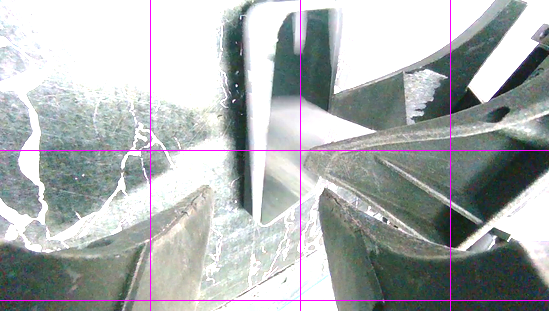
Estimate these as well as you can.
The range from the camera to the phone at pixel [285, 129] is 0.195 m.
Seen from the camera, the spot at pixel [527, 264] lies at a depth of 0.033 m.
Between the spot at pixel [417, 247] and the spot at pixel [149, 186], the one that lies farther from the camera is the spot at pixel [149, 186].
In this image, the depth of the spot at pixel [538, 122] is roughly 0.093 m.
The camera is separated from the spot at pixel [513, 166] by 0.110 m.
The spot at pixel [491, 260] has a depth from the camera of 0.038 m.
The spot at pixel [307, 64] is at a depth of 0.184 m.
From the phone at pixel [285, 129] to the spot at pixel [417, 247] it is 0.134 m.
